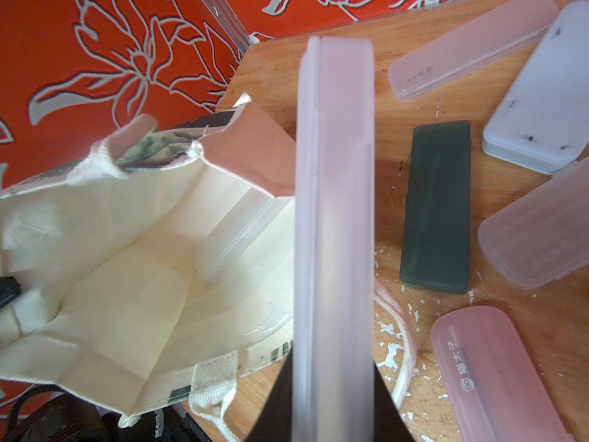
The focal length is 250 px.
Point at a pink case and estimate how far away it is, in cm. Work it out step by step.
Location: (502, 406)
Edges: (453, 407), (533, 365)
Size in pixels = sqrt((533 - 453)**2 + (407 - 365)**2) = 90 px
Physical size ~ 7.7 cm
Distance = focal length * physical size / size in pixels = 250 * 7.7 / 90 = 21.4 cm
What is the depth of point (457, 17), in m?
0.414
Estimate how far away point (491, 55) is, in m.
0.342
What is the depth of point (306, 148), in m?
0.067
